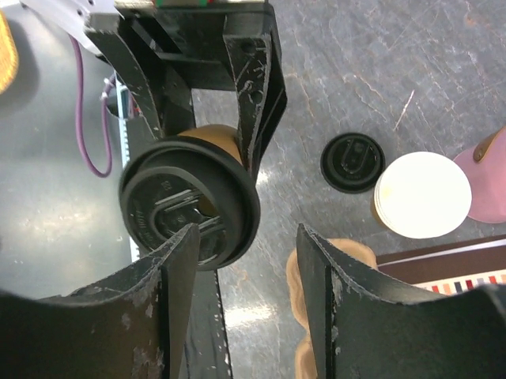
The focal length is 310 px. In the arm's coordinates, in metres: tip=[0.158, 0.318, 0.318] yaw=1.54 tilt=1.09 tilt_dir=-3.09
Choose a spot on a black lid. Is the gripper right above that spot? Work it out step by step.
Black lid: pixel (352, 163)
Where the gripper would land: (258, 238)
Gap right in the picture ~ 0.103 m
Gap up in the picture ~ 0.115 m
Picture right, in the arm's axes = (cos(yaw), sin(yaw)) = (cos(1.54), sin(1.54)) = (0.031, 1.000)
Picture up, in the arm's axes = (-sin(yaw), cos(yaw)) = (-1.000, 0.031)
Move = gap right * picture right + gap up * picture up = 0.103 * (0.031, 1.000) + 0.115 * (-1.000, 0.031) = (-0.112, 0.107) m
New position = tip + move = (0.158, 0.318) + (-0.112, 0.107) = (0.046, 0.425) m
Length of the move = sqrt((-0.112)**2 + 0.107**2) = 0.155 m
Lined up (within 0.02 m)? 0.155 >= 0.02, so no
